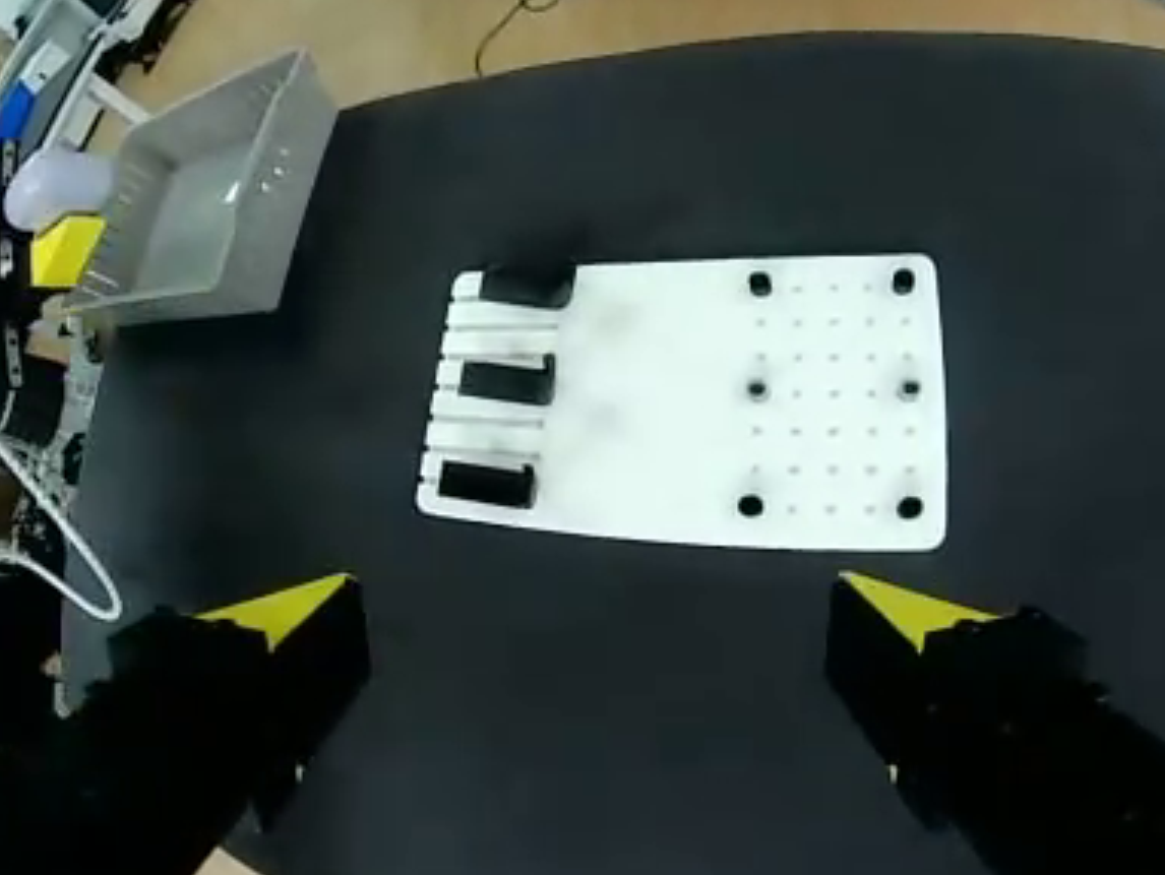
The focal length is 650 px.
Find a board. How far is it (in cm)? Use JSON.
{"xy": [702, 397], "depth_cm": 34.1}
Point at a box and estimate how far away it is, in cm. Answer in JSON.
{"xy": [215, 184], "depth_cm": 58.6}
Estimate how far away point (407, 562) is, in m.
0.37
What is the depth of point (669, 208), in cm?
39.2
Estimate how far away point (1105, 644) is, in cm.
23.4
